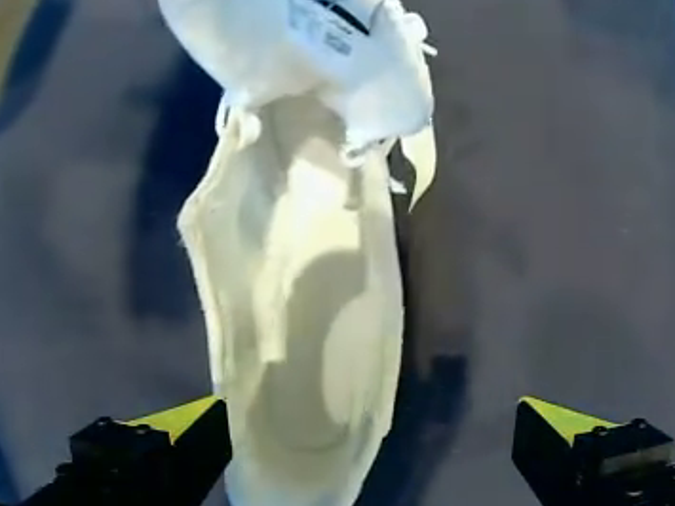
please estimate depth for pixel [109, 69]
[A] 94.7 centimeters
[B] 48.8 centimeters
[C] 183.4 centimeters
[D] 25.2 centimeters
D
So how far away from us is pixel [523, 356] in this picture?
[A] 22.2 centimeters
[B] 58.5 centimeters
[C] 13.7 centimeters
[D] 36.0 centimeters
A
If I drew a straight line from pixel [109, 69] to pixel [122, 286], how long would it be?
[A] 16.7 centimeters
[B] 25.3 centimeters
A
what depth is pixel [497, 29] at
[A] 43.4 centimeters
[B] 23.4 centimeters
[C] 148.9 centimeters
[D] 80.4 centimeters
B
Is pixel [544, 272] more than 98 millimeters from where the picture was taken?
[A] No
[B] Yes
B
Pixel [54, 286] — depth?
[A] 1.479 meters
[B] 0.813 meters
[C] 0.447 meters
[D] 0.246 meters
D
